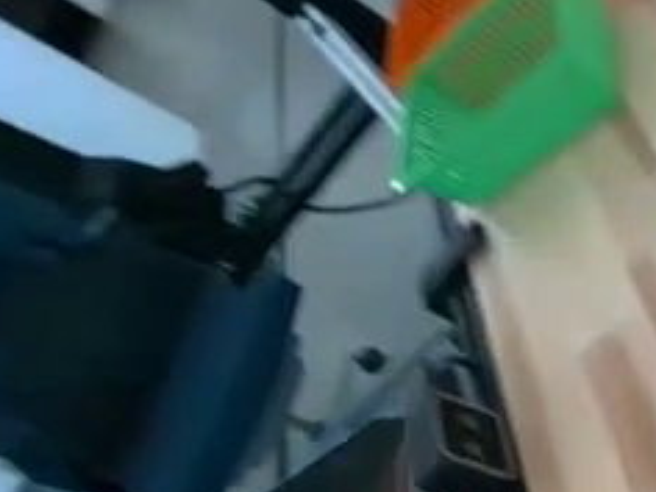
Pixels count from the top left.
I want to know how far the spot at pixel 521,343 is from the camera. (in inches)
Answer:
19.1in.
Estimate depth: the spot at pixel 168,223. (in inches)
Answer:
34.0in.
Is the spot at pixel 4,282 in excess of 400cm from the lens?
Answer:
No.
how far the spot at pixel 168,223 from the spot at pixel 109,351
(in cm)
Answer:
114.8cm.
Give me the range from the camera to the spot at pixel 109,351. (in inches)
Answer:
76.7in.
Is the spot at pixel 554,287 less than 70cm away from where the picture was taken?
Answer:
Yes.
